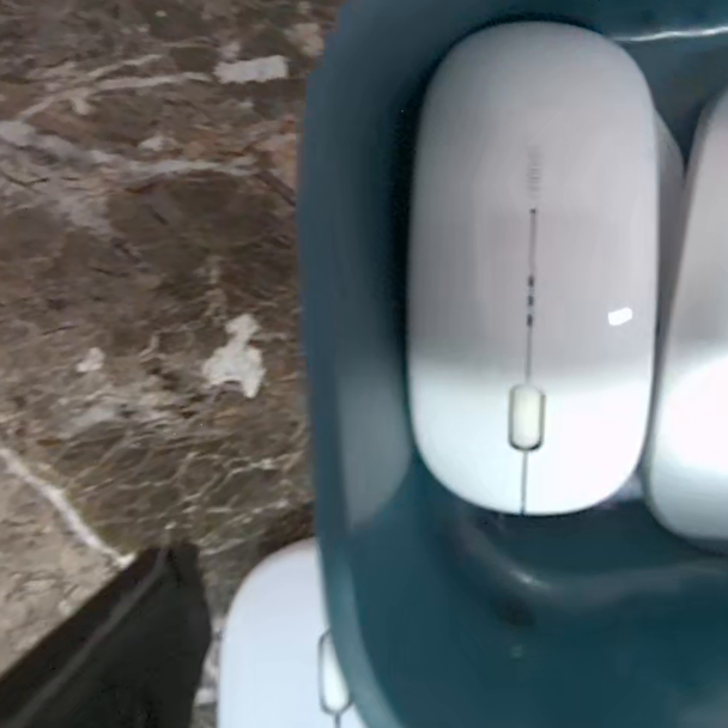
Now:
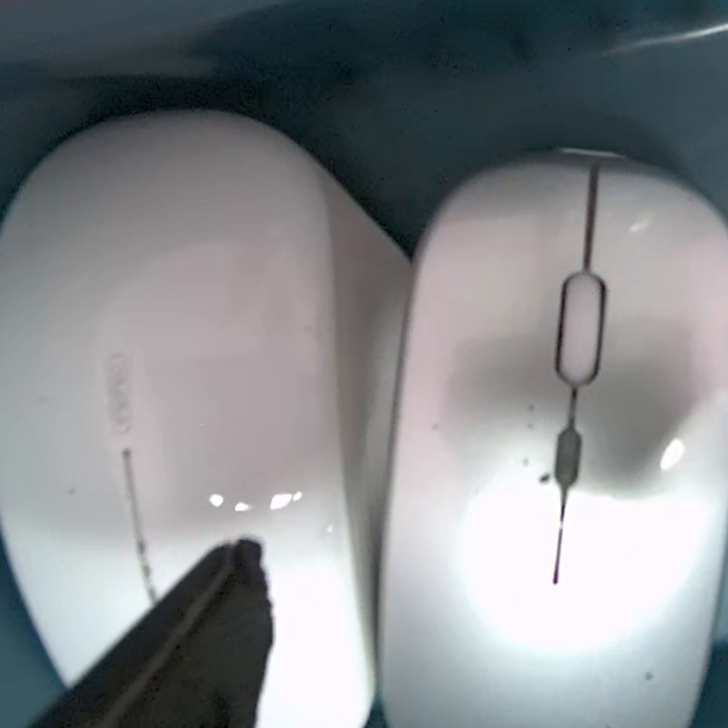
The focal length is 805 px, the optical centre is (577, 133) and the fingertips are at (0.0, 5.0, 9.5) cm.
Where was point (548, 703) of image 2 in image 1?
out of view
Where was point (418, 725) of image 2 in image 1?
[673, 469]
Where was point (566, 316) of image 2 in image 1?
out of view
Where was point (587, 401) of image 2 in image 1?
out of view
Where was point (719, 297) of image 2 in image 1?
out of view
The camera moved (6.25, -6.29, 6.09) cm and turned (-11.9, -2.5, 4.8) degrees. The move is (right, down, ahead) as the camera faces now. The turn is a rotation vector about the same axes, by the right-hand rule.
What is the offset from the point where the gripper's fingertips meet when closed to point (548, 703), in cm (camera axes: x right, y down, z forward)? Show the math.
Match in image 1: out of view, so can't triangulate
Estimated depth: about 13.0 cm
Right of the camera: about -0.4 cm
Down from the camera: about 8.6 cm
Offset = (right, down, depth) - fingertips = (-0.4, 8.6, 13.0) - (0.0, 5.0, 9.5) = (-0.4, 3.6, 3.5) cm
Between the fingers? no
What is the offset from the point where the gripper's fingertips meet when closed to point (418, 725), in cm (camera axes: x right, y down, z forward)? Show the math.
Match in image 1: (673, 469)
Lens distortion: small
Corrected for the turn = (673, 469) rotated by (11.9, 2.5, -4.8) degrees = (722, 278)
Shift in y = 278 - 725 = -447 px
Pixels from centre = 278 - 133 = 145 px
Depth = (focal length * move down - pixels from centre * move ahead) / shift = (805 * (-6.29) - 145 * 6.09) / (-447) = (-5063.45 - 883.05) / (-447) = -5946.5 / (-447) = 13.3 cm
Right of the camera: about -2.6 cm
Down from the camera: about 9.2 cm
Offset = (right, down, depth) - fingertips = (-2.6, 9.2, 13.3) - (0.0, 5.0, 9.5) = (-2.6, 4.2, 3.8) cm
Between the fingers? no
